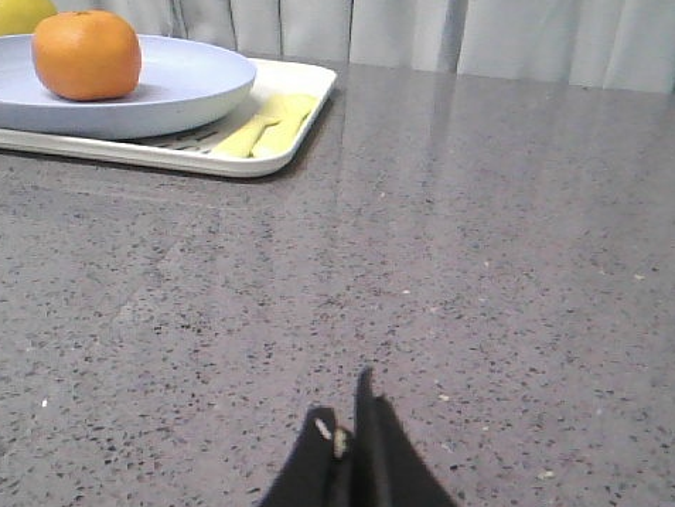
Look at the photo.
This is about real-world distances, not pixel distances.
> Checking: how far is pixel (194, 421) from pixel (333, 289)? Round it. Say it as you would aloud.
Ten centimetres.
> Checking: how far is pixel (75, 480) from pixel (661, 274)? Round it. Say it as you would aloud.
Twenty-eight centimetres.
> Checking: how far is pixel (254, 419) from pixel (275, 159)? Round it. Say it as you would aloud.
Twenty-two centimetres.
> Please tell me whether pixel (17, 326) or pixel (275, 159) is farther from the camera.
Pixel (275, 159).
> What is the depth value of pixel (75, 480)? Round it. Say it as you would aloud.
Twenty centimetres.
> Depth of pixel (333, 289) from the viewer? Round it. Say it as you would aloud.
Thirty-one centimetres.
